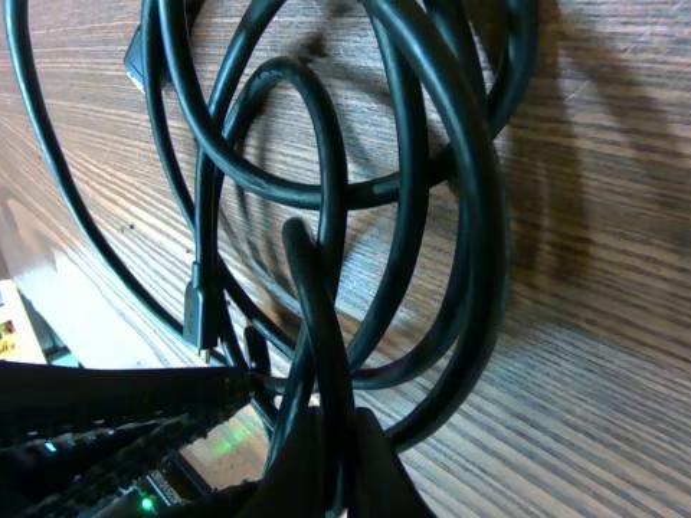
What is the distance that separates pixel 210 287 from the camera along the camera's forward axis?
162 mm

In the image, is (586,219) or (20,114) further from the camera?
(20,114)

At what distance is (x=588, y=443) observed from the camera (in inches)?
4.04

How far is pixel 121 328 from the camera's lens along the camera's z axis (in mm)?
344

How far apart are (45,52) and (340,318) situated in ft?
0.75

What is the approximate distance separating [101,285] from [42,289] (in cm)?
26.1

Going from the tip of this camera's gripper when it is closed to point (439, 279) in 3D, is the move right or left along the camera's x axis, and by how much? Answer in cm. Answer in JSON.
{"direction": "right", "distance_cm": 2.5}

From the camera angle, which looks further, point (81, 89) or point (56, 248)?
point (56, 248)

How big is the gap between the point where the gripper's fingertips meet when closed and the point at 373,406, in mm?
62

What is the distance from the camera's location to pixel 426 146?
8.6cm

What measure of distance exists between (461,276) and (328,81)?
6.0 cm

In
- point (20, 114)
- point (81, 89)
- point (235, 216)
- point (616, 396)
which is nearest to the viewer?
point (616, 396)

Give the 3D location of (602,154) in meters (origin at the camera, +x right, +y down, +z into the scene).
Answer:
(0.044, -0.018, 0.080)

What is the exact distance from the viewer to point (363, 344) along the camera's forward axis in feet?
0.36

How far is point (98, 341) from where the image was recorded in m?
0.42

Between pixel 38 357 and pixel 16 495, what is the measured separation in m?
2.13

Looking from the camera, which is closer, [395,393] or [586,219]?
[586,219]

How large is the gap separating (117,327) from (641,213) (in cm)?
35.8

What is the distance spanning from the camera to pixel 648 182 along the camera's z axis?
77 millimetres

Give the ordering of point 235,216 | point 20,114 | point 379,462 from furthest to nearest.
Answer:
point 20,114
point 235,216
point 379,462

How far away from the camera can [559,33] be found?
0.08 metres

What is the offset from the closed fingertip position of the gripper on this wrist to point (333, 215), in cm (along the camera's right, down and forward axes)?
(-0.1, -4.4, 0.8)

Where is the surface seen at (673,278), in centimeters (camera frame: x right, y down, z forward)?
(5.6, 0.3, 7.9)

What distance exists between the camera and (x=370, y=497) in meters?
0.06

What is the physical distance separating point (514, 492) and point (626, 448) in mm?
38

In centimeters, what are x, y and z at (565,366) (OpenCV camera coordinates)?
(4.7, 2.3, 10.0)

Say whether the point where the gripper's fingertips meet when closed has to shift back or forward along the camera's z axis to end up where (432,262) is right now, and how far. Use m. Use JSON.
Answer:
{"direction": "forward", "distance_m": 0.020}
